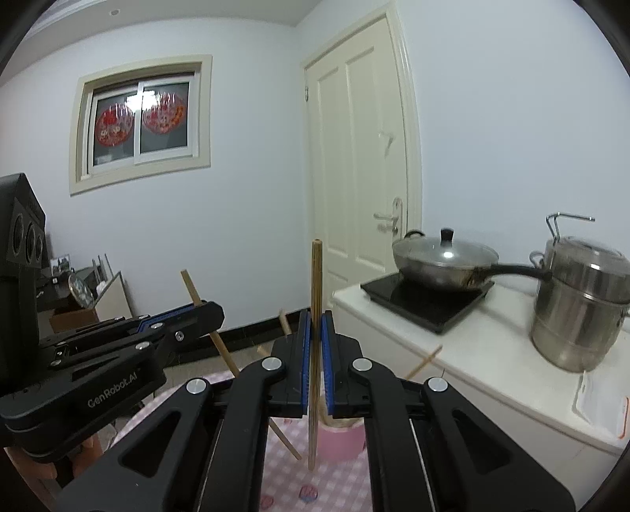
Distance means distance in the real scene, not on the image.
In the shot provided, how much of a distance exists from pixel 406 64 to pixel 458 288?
0.921 metres

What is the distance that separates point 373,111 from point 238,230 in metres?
1.089

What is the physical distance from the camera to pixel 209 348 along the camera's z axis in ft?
5.117

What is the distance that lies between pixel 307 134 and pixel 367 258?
95.7cm

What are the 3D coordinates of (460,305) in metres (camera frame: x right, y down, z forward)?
(0.350, 0.116, 0.497)

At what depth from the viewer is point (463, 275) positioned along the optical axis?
47.2cm

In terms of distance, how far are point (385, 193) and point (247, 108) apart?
1088mm

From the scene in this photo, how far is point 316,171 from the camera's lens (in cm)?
154.2

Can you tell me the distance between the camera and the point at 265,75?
134.9cm

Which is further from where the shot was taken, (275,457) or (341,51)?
(341,51)

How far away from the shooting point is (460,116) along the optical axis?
63.9cm

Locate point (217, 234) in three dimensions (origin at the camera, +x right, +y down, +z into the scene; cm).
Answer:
(-61.7, -14.6, 148.2)

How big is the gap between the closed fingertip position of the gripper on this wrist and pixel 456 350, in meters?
0.426

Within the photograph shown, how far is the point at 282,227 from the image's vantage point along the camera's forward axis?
5.535 ft

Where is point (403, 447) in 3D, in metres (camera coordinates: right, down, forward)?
(0.022, 0.045, 0.042)

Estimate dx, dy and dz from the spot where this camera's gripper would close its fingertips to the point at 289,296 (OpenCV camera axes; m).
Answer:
(-0.181, 0.262, 1.715)

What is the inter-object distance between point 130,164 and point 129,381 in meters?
1.697

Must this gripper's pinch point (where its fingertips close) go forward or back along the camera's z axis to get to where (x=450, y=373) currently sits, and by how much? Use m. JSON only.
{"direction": "forward", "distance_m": 0.239}

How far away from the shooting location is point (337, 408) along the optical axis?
6.4cm

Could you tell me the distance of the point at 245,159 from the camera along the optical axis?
1454 mm

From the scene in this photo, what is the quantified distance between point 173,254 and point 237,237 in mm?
442

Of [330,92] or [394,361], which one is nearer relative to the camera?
[394,361]

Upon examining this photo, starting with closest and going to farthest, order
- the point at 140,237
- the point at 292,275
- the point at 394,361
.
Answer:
the point at 394,361 < the point at 140,237 < the point at 292,275

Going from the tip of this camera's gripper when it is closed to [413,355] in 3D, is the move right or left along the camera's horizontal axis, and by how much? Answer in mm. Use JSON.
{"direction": "right", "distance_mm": 208}

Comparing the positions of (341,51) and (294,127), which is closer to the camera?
(341,51)

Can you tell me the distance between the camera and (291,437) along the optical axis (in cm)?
31.9

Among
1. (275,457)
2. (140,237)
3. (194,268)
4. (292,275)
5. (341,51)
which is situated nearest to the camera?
(275,457)
